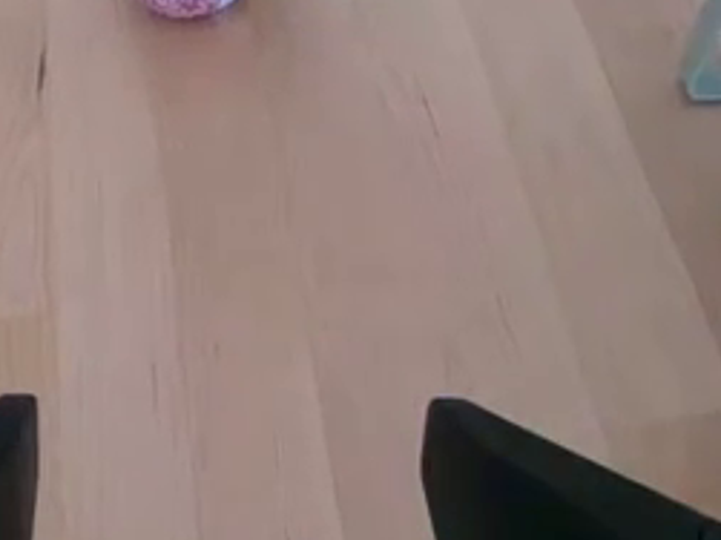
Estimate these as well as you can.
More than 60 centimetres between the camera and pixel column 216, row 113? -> No
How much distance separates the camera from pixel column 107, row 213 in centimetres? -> 37.2 centimetres
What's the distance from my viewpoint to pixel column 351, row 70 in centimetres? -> 41.5 centimetres
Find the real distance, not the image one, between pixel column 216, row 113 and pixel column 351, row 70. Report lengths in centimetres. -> 6.2 centimetres
